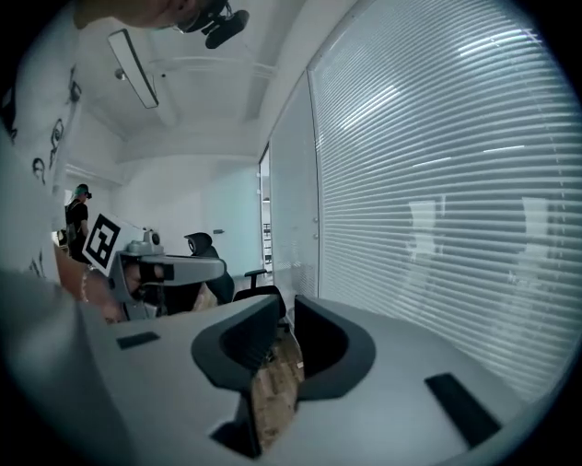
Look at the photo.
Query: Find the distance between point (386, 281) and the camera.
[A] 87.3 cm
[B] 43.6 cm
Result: B
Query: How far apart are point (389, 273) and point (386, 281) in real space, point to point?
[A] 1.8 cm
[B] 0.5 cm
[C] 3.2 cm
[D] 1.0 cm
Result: C
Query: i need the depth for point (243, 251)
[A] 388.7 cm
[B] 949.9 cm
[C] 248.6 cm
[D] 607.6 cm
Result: C
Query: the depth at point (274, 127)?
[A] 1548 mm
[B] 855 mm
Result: A
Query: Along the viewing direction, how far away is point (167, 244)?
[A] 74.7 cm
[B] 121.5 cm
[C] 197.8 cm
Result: C
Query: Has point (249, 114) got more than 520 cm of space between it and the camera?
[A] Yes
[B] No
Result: B
